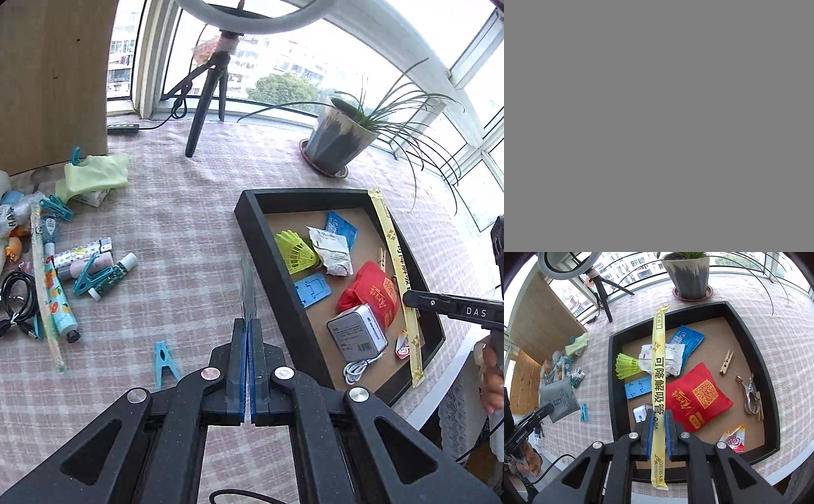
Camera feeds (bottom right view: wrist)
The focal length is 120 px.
Input: Tell me the width of the yellow plastic shuttlecock seen at (627, 366) in the real world. Report lengths in cm. Round it. Reply in plain English.
Output: roughly 5 cm
Input: Now determine: the wooden clothespin seen at (726, 361) or the blue flat phone stand seen at (637, 388), which is farther from the camera? Reply in plain English.
Output: Probably the blue flat phone stand.
